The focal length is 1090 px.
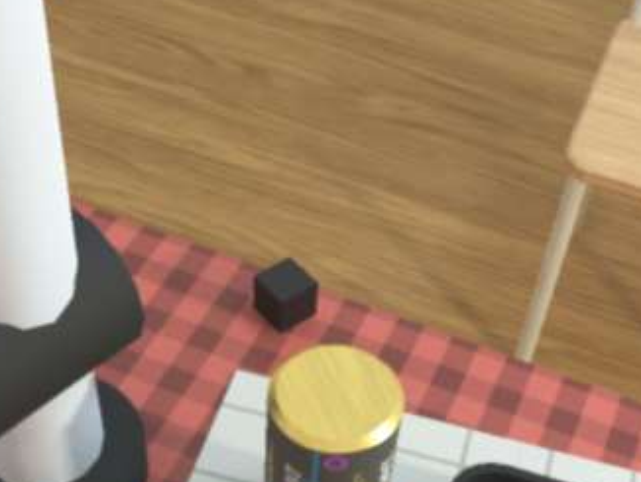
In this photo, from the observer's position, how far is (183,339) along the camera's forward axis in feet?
2.290

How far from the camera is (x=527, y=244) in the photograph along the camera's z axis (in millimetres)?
2099

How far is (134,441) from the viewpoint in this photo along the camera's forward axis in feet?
1.957

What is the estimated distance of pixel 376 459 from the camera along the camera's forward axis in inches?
20.14
